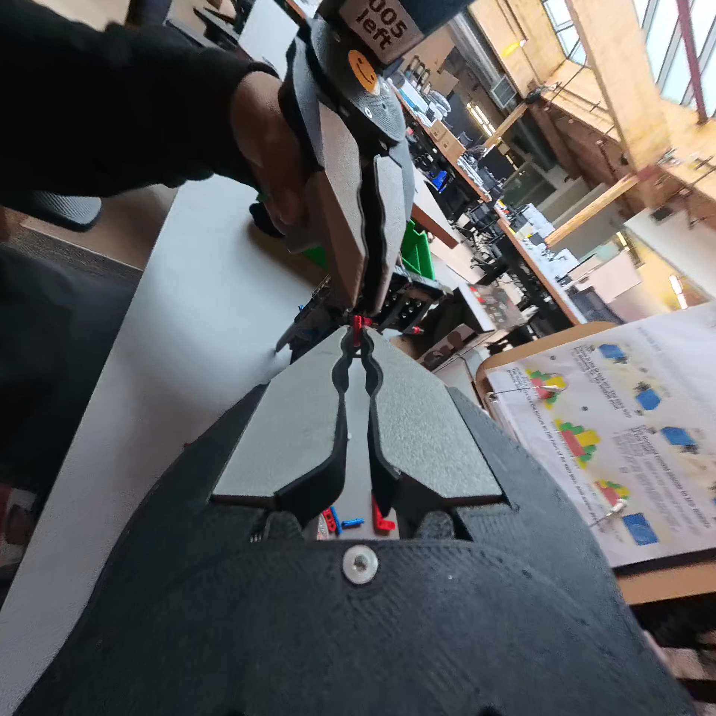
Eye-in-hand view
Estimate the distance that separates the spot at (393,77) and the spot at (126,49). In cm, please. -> 602.6 cm.
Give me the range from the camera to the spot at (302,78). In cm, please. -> 14.4 cm.
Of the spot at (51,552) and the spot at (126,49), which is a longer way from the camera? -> The spot at (126,49).
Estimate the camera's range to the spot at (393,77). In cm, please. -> 456.9 cm.
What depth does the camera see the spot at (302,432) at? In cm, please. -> 7.9 cm.
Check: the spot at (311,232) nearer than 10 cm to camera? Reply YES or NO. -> NO.
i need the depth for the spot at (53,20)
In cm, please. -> 18.9 cm.
